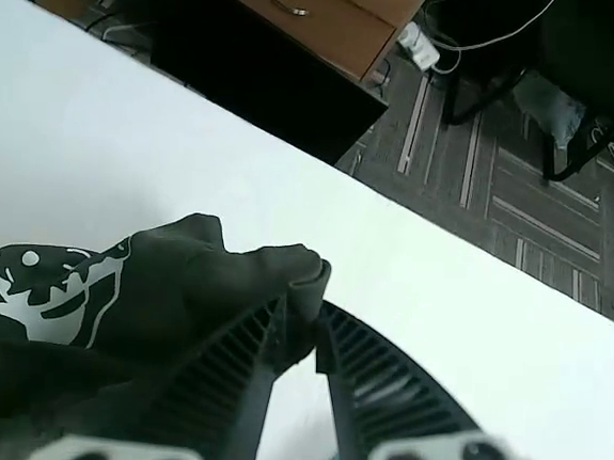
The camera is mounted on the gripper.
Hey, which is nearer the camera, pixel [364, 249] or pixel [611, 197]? pixel [364, 249]
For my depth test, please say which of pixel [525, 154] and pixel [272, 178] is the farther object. pixel [525, 154]
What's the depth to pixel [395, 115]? around 1.52 metres
